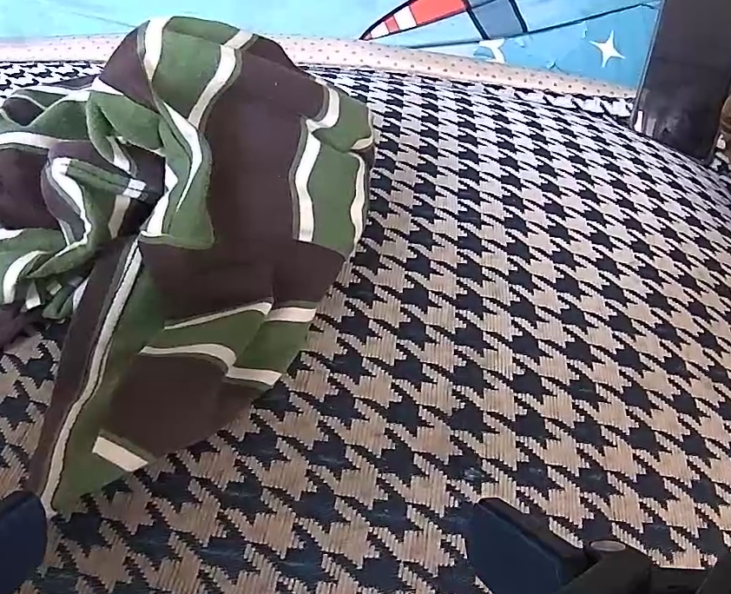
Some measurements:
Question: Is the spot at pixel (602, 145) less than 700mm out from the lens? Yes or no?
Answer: Yes

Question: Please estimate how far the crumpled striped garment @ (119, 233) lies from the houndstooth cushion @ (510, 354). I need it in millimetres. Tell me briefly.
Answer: Best guess: 166mm.

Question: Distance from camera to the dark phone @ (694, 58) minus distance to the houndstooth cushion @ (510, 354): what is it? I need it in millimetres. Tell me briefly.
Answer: About 191mm.

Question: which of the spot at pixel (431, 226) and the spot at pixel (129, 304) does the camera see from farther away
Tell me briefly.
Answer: The spot at pixel (431, 226) is deeper.

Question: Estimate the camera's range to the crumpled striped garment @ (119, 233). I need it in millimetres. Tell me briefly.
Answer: It's 243mm away.

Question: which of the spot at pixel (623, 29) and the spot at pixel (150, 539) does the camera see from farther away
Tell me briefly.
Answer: That's the spot at pixel (623, 29).

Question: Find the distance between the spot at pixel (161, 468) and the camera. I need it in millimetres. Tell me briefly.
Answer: It's roughly 208mm from the lens.

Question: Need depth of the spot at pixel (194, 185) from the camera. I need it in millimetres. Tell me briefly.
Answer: Estimated at 228mm.

